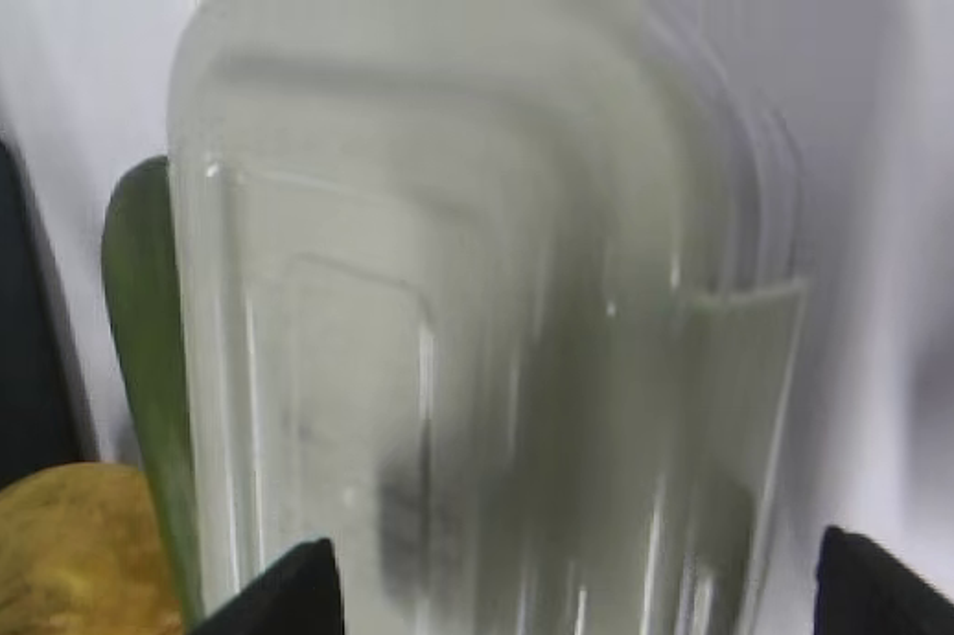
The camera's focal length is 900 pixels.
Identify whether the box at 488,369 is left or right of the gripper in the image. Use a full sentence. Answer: To center on the box at 488,369, the arm must translate left.
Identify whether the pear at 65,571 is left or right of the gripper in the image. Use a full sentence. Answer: To center on the pear at 65,571, the arm must translate left.
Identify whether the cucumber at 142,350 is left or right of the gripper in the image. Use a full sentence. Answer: To center on the cucumber at 142,350, the arm must translate left.
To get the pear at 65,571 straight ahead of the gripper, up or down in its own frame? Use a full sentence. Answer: In the gripper frame, the vertical direction toward the pear at 65,571 is down.
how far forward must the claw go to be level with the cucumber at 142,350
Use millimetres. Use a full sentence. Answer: The axial distance from the jaws to the cucumber at 142,350 is 98 mm.
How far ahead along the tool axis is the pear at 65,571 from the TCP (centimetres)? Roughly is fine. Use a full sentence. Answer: Along the tool axis, the pear at 65,571 sits beyond the tool tip by 11 cm.
